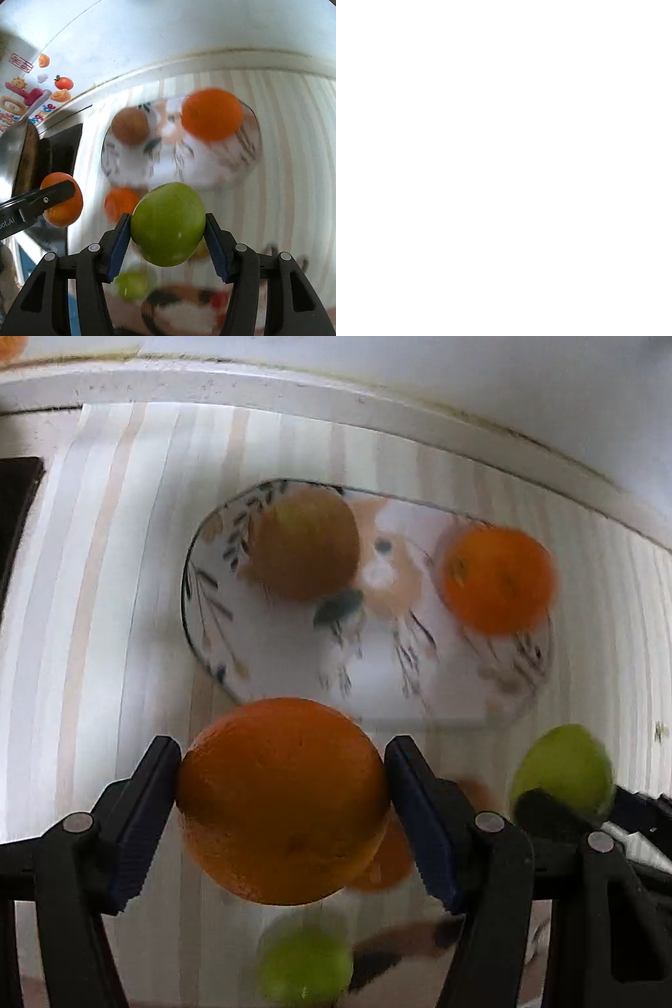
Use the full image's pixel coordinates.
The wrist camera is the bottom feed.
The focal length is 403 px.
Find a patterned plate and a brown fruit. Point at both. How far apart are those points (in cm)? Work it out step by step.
Patterned plate: pixel (278, 664), depth ~ 24.5 cm
Brown fruit: pixel (303, 545), depth ~ 21.0 cm
Offset across the image ~ 6.7 cm
Depth offset = 24.5 - 21.0 = 3.5 cm
Total distance = sqrt(offset across the image**2 + depth offset**2) = sqrt(6.7**2 + 3.5**2) = 7.6 cm
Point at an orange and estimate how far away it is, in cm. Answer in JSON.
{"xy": [497, 580], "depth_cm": 21.8}
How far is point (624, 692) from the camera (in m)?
0.309
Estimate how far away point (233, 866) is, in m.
0.094
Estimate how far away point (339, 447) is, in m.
0.300
